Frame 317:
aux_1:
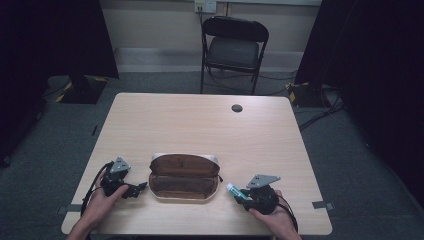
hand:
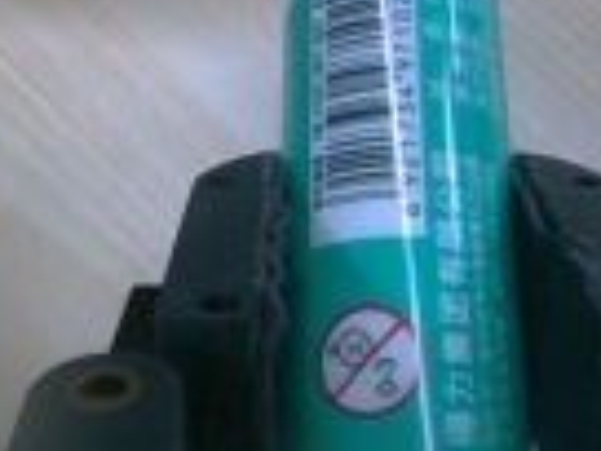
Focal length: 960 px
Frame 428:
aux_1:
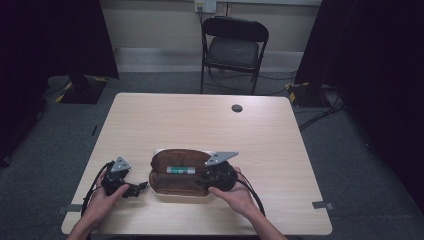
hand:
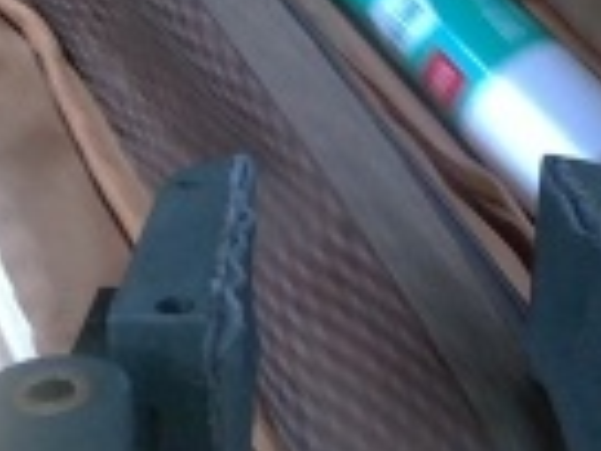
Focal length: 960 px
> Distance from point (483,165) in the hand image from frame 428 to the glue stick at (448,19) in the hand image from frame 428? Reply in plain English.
Estimated: 2.9 centimeters.
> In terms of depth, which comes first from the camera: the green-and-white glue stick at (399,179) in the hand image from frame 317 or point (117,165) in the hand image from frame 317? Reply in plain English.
That would be the green-and-white glue stick at (399,179) in the hand image from frame 317.
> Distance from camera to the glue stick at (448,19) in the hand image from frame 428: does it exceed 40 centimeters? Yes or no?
No
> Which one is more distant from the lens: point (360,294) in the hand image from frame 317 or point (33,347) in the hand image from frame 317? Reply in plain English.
Point (33,347) in the hand image from frame 317 is the farther one.
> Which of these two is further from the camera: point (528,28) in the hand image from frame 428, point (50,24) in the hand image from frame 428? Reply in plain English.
Point (50,24) in the hand image from frame 428.
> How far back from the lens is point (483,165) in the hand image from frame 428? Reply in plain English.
Its depth is about 17.5 centimeters.
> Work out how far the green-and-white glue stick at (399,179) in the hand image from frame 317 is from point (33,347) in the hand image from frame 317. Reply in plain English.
The distance is about 6.8 centimeters.
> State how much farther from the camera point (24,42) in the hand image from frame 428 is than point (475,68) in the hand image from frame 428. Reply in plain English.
3.3 centimeters, approximately.
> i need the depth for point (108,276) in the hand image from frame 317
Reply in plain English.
I'd say 13.8 centimeters.
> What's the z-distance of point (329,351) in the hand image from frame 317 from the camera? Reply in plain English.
About 8.7 centimeters.
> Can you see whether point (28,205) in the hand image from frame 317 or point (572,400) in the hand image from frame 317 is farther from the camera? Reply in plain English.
That would be point (28,205) in the hand image from frame 317.
